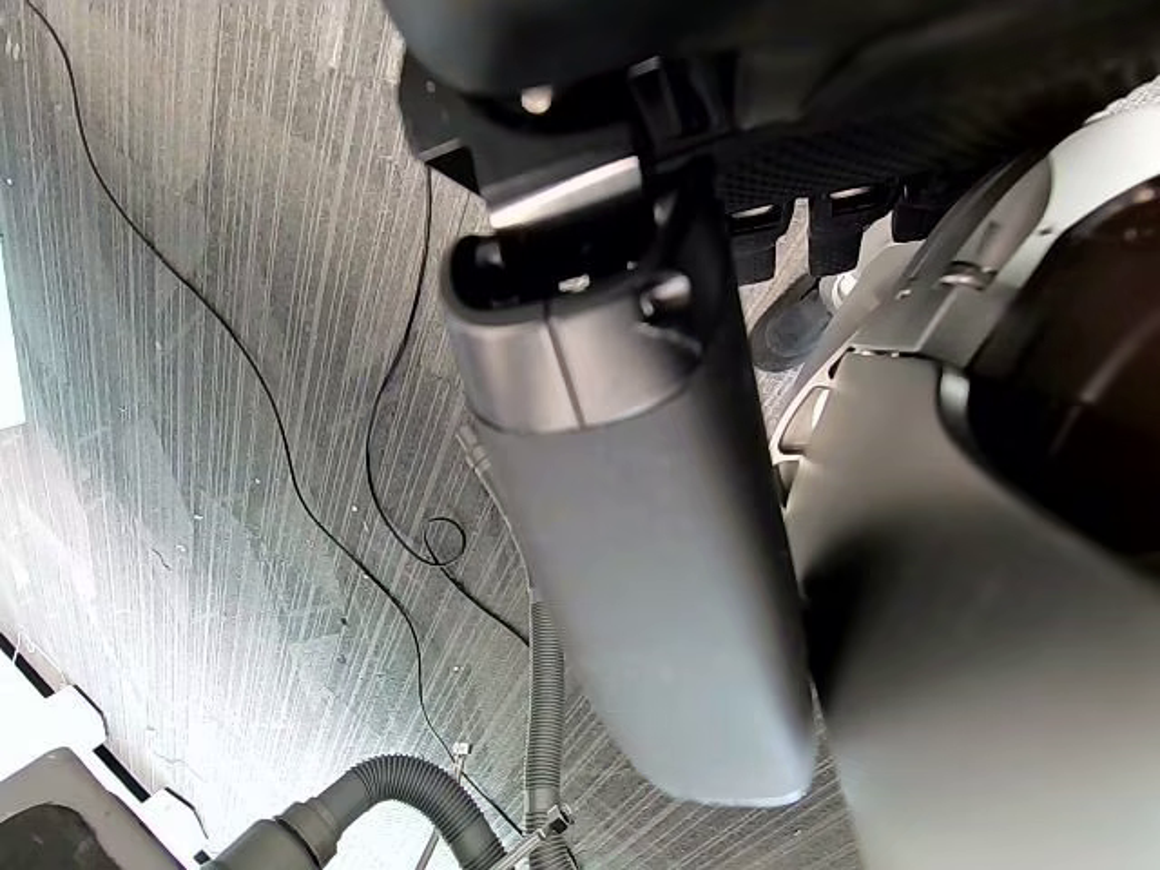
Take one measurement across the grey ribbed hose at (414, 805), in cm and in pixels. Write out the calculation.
True span ≈ 16.8 cm
Edge pixels: (338, 781), (492, 830)
Apparent span = √((492 − 338)² + (830 − 781)²) = 162 px
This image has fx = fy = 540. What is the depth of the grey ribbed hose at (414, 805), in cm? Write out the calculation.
Depth = focal length × true span / apparent span = 540 × 16.8 / 162 = 56.0 cm
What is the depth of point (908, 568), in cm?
6.1
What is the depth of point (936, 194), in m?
0.11
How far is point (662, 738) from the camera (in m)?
0.06
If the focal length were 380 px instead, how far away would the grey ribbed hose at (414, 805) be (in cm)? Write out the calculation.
Depth = focal length × true span / apparent span = 380 × 16.8 / 162 = 39.4 cm
